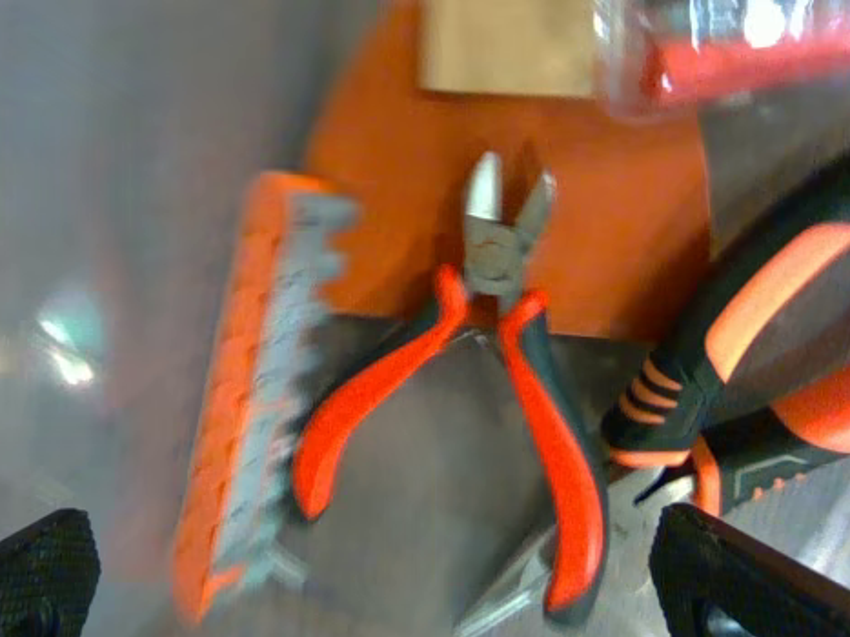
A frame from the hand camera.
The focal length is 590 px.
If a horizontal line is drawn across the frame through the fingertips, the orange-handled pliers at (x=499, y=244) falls above it.
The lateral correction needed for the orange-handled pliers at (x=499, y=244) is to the right.
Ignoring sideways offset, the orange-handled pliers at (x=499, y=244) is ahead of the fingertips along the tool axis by 0.056 m.
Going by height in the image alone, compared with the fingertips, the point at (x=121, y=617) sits lower.
